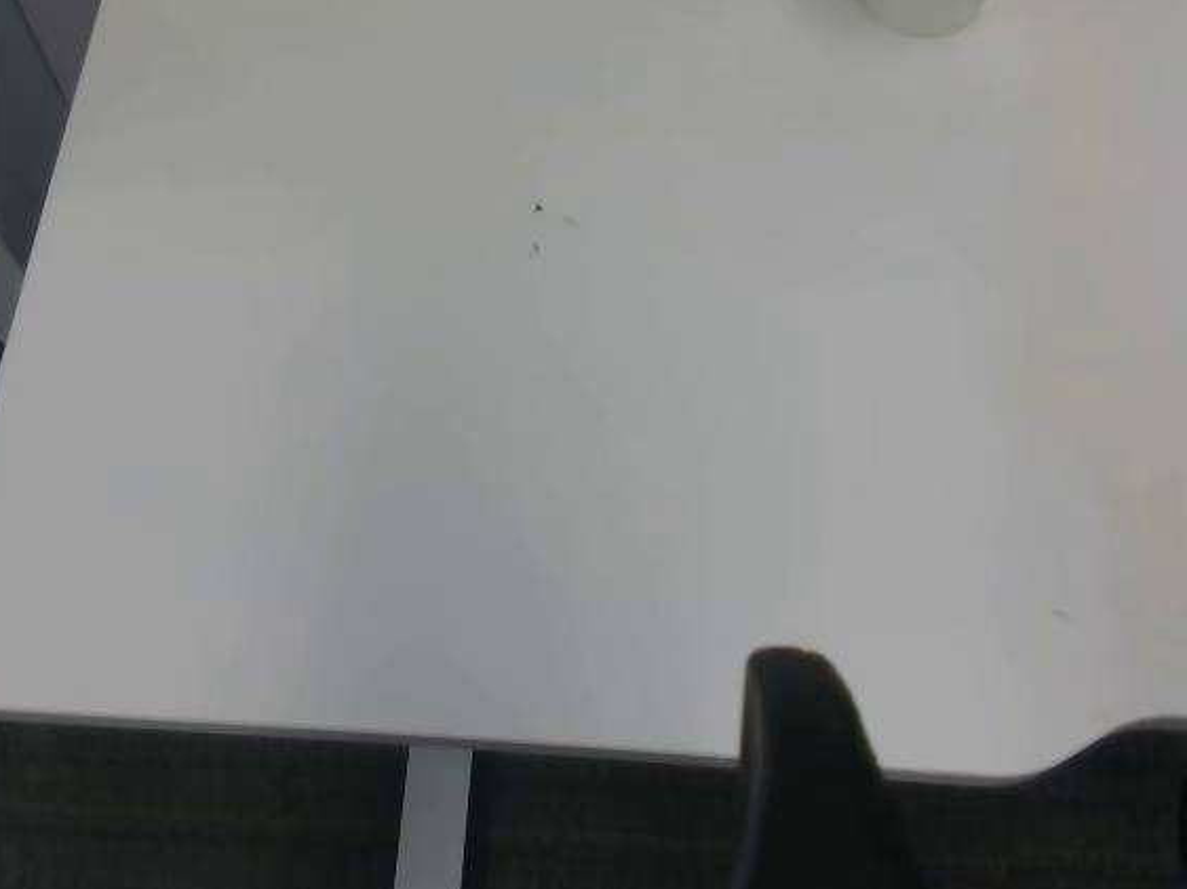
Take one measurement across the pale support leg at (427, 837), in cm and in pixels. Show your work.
Real size ≈ 6.5 cm
Endpoints: (400, 835), (463, 841)
Size in the image = √((463 - 400)² + (841 - 835)²) = 63 px
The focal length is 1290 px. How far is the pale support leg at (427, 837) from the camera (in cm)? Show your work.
Depth = focal length · real size / size in the image = 1290 · 6.5 / 63 = 133.1 cm
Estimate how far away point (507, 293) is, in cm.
55.7
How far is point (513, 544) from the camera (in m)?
0.506
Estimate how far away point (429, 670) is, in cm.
48.5
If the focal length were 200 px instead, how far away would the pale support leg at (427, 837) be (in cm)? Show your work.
Depth = focal length · real size / size in the image = 200 · 6.5 / 63 = 20.6 cm
